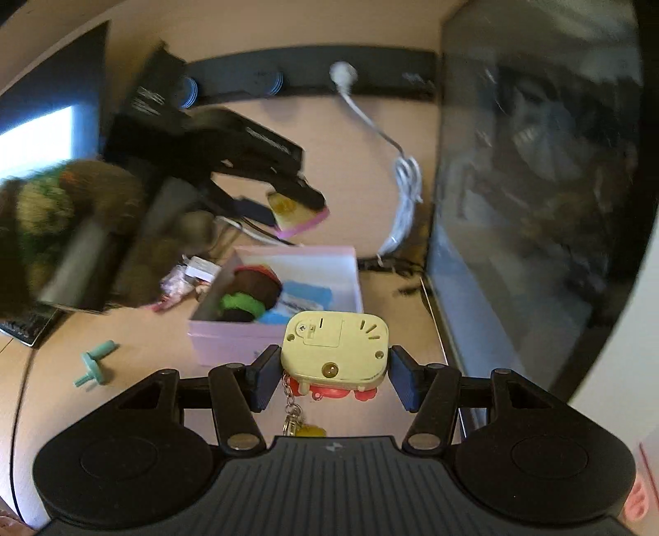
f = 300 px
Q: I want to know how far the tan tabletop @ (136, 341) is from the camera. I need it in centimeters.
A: Roughly 36.1 centimeters
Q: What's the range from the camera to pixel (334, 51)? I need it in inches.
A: Roughly 14.2 inches
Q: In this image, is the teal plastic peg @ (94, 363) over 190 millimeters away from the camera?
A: Yes
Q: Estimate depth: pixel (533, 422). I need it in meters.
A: Roughly 0.055 meters
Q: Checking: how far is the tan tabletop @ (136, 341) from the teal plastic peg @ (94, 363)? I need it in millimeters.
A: Roughly 78 millimeters
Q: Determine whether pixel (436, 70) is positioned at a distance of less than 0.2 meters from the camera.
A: No
